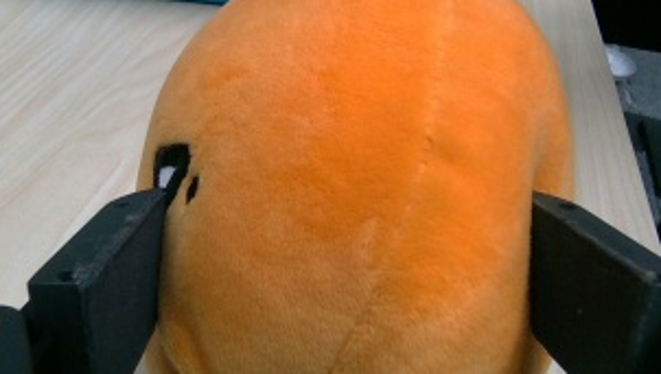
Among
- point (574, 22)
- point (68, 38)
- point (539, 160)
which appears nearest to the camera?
point (539, 160)

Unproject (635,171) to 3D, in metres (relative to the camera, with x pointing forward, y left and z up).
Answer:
(0.238, -0.145, 0.007)

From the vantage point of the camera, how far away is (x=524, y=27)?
9.9cm

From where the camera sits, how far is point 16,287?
155 millimetres

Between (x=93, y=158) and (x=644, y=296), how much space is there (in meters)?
0.198

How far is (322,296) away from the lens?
0.066 meters

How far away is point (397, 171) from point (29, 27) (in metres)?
0.273

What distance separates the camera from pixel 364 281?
66mm

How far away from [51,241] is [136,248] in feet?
0.398

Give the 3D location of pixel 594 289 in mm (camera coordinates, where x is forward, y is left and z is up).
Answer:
(72, -38, -15)

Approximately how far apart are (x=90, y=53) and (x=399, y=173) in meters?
0.235

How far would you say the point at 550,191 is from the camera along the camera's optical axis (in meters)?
0.100

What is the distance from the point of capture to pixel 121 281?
0.068 m

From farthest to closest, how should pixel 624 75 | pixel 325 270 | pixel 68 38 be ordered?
pixel 624 75 → pixel 68 38 → pixel 325 270

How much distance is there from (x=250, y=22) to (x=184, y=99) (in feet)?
0.062

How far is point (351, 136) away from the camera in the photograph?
2.83 inches

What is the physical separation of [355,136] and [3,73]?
0.770 ft

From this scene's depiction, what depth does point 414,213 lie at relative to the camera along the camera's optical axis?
68 mm

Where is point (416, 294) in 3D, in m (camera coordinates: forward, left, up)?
(0.066, -0.012, -0.015)

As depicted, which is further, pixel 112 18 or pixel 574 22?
pixel 574 22

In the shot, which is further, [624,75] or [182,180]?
[624,75]

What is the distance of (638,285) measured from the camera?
0.065m

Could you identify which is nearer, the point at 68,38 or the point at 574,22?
the point at 68,38
